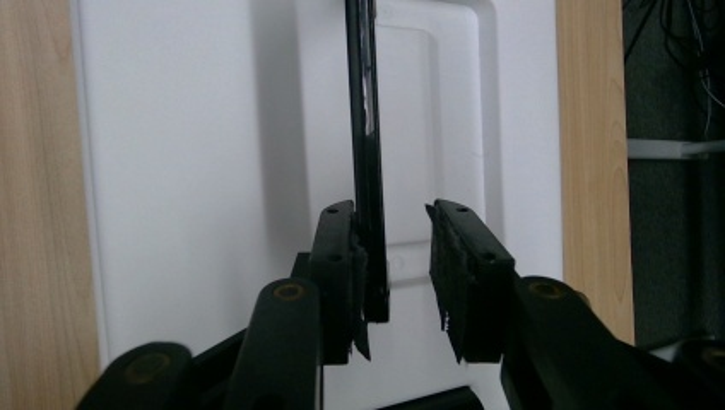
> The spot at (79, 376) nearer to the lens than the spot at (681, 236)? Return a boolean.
True
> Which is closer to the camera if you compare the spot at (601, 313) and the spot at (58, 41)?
The spot at (58, 41)
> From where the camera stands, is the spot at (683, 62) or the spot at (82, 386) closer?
The spot at (82, 386)
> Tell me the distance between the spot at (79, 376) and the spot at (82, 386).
0.7cm
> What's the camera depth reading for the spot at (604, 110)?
36.1cm
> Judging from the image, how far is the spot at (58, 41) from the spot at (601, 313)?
49.2cm
